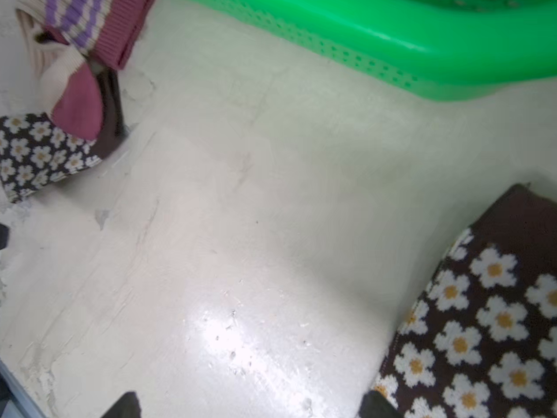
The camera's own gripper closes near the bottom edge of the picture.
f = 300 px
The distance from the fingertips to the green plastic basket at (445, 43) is 0.117 metres.
